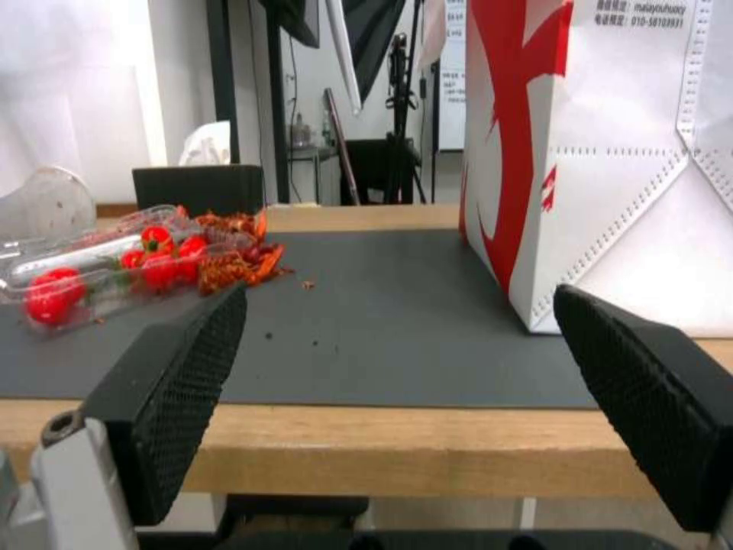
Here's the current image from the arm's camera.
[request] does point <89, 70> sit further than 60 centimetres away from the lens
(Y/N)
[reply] Y
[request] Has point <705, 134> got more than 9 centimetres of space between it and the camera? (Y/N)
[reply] Y
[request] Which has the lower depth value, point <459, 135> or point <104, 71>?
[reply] point <104, 71>
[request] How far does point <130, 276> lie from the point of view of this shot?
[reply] 32.6 centimetres
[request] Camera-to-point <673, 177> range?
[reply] 21.6 centimetres
